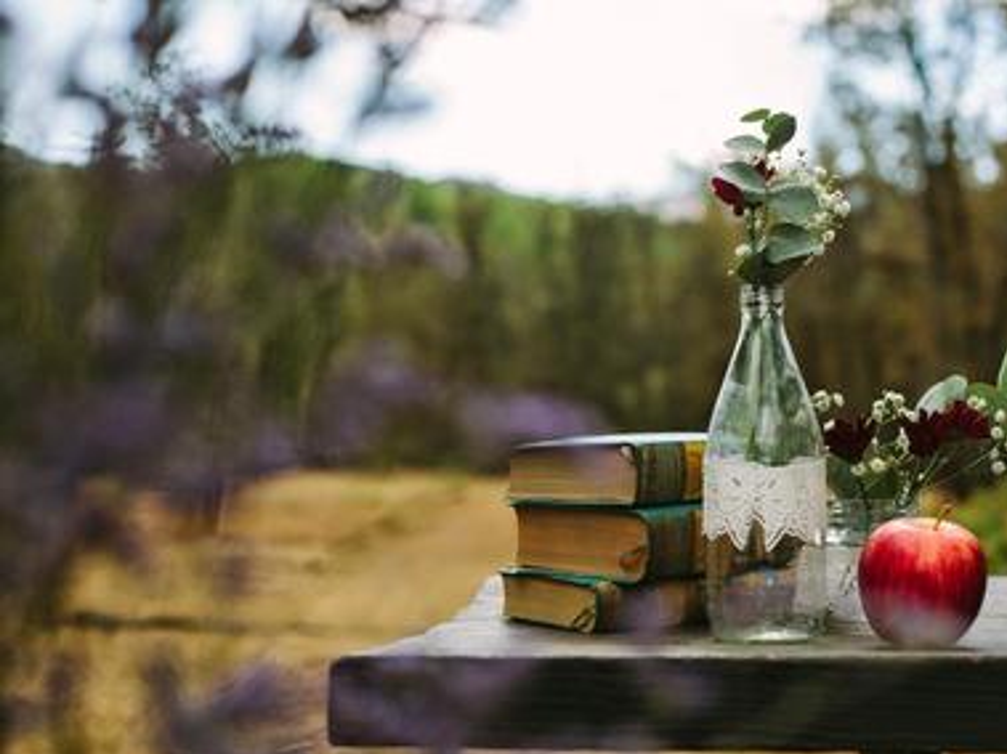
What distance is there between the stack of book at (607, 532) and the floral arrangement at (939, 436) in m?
0.22 m
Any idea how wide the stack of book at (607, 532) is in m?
0.15 m
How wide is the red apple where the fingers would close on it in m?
0.08 m
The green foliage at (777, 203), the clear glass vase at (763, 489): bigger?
The clear glass vase
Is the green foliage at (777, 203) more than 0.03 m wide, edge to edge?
Yes
